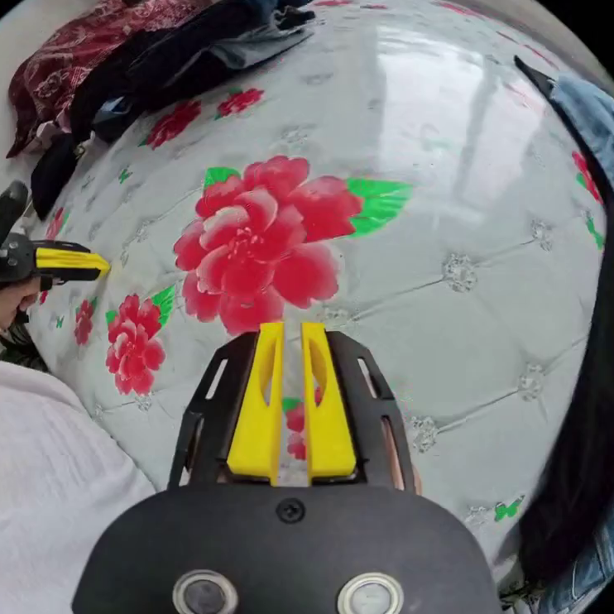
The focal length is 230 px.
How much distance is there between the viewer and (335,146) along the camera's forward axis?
0.831ft

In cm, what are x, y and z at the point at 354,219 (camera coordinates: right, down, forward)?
(4.9, -8.9, 23.0)

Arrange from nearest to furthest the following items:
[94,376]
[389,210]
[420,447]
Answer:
1. [420,447]
2. [389,210]
3. [94,376]

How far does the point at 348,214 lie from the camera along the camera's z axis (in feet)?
0.763

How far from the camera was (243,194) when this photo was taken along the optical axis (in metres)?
0.269

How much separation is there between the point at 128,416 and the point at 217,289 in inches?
9.45

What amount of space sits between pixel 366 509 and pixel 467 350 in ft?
0.656

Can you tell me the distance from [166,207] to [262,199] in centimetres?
16.9

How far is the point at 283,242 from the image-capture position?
24.4cm

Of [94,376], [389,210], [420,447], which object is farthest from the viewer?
[94,376]

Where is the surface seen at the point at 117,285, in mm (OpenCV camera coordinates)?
(-306, -44, 303)

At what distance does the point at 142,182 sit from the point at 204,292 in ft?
0.995

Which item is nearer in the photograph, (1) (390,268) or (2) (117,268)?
(1) (390,268)

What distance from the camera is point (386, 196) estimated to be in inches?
8.94

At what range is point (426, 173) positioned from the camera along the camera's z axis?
223 mm

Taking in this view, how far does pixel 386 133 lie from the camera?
0.242 meters

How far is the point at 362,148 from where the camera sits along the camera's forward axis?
0.245 metres

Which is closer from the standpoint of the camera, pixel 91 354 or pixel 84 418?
pixel 84 418

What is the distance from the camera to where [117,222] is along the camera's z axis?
0.338 m

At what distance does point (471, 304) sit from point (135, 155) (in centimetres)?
66.2

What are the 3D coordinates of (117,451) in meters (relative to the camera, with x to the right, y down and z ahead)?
(-0.286, 0.214, 0.233)

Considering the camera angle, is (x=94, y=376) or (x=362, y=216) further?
(x=94, y=376)

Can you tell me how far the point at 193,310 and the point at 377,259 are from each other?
212 millimetres
